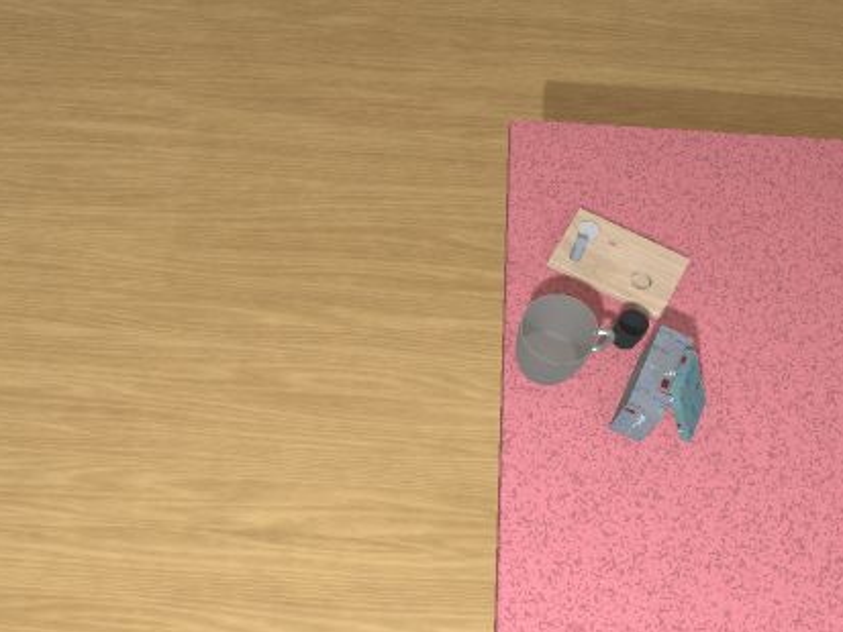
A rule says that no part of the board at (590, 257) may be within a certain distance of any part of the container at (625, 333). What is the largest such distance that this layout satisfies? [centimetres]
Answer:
3.0
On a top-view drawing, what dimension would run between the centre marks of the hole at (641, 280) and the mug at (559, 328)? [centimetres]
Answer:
18.3
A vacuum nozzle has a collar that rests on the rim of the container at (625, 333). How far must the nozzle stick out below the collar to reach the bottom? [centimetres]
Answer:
4.2
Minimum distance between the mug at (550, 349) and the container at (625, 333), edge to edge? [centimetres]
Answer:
1.9
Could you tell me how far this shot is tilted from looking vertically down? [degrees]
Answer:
27
